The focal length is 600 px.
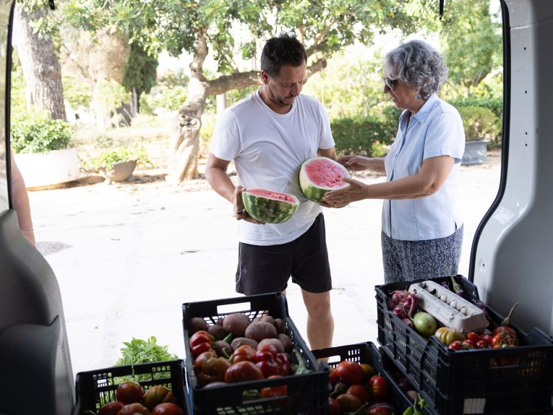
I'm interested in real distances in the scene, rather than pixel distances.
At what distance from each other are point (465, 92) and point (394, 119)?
6.24 metres

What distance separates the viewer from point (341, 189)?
3.27 metres

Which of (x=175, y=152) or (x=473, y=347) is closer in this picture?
(x=473, y=347)

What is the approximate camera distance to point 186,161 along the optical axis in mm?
14730

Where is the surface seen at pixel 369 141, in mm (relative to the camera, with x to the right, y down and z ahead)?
(2568, -1835, 16517)

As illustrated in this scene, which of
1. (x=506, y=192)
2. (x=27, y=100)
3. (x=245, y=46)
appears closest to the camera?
(x=506, y=192)

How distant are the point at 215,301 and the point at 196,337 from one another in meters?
0.29

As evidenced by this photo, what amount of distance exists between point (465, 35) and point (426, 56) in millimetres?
20195

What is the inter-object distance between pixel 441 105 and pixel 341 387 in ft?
5.39

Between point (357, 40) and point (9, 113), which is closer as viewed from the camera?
point (9, 113)

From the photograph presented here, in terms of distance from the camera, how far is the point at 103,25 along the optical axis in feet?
44.3

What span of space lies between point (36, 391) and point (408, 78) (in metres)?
2.32

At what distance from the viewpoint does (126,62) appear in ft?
69.2

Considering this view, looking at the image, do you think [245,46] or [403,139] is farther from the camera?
[245,46]

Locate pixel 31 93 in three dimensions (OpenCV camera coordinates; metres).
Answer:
(-6.49, -3.02, 16.25)

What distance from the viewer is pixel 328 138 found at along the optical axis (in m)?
3.78

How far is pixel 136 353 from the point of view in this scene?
12.1ft

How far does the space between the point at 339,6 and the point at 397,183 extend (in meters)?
10.1

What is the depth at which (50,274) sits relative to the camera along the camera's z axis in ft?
7.88

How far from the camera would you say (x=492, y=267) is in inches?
103

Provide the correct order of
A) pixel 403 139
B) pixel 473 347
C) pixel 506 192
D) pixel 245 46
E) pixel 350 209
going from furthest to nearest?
pixel 245 46 > pixel 350 209 > pixel 403 139 > pixel 506 192 > pixel 473 347

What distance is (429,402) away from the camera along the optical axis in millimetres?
2205

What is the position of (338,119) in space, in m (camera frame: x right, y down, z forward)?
(1.71, -2.41, 16.37)
